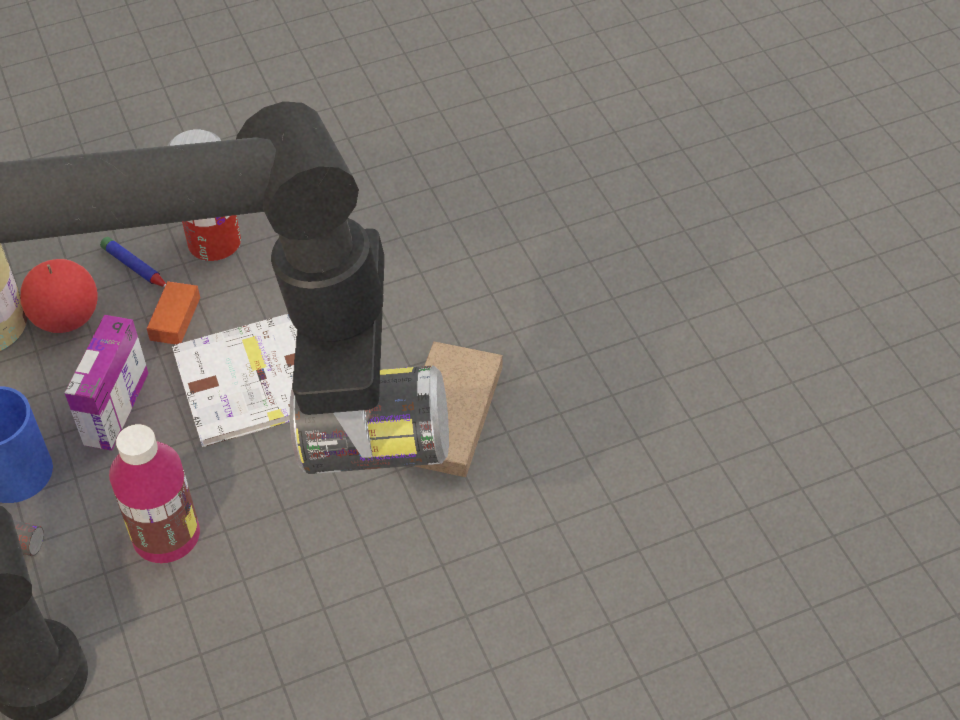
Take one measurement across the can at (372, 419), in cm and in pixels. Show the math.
Physical span ≈ 11.7 cm
Edge pixels: (290, 426), (447, 413)
Span in the image = sqrt((447 - 290)^2 + (426 - 413)^2) = 158 px
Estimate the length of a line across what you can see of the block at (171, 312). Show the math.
Physical span ≈ 3.6 cm
Edge pixels: (157, 306), (190, 320)
Span in the image = sqrt((190 - 157)^2 + (320 - 306)^2) = 36 px
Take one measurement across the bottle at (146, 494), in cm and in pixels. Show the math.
Physical span ≈ 5.6 cm
Edge pixels: (118, 504), (186, 482)
Span in the image = sqrt((186 - 118)^2 + (504 - 482)^2) = 71 px
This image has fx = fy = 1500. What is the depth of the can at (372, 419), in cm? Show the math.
Depth = focal length * physical span / span in the image = 1500 * 11.7 / 158 = 111.1 cm
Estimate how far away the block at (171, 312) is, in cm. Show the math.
Depth = focal length * physical span / span in the image = 1500 * 3.6 / 36 = 150.0 cm
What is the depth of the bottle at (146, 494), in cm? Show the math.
Depth = focal length * physical span / span in the image = 1500 * 5.6 / 71 = 118.3 cm
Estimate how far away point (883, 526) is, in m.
1.287
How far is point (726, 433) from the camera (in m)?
1.351
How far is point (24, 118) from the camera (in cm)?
162.7
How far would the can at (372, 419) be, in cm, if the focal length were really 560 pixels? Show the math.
Depth = focal length * physical span / span in the image = 560 * 11.7 / 158 = 41.5 cm
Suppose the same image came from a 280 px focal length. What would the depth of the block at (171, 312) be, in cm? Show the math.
Depth = focal length * physical span / span in the image = 280 * 3.6 / 36 = 28.0 cm
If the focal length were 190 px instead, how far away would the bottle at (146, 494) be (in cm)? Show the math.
Depth = focal length * physical span / span in the image = 190 * 5.6 / 71 = 15.0 cm
